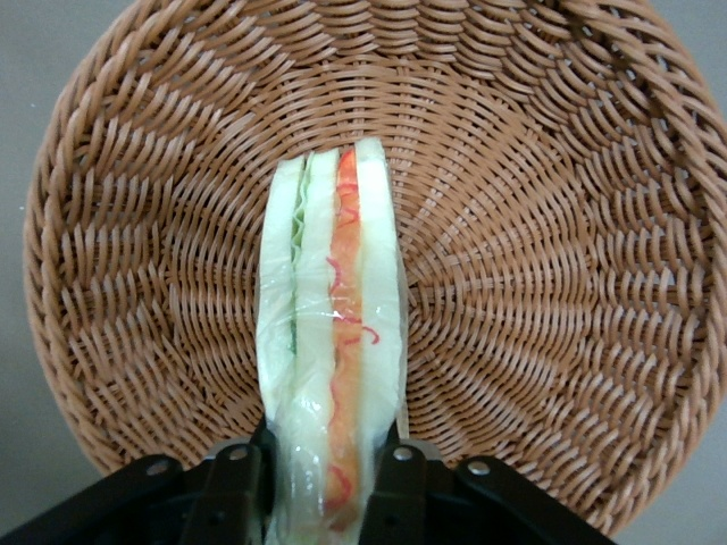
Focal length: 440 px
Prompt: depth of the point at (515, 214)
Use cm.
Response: about 20.5cm

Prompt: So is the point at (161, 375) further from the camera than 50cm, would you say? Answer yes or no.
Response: no

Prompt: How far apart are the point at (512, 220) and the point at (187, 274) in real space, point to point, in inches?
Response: about 6.3in

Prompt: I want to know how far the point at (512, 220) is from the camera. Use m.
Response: about 0.205m

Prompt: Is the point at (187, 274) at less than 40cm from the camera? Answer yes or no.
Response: yes

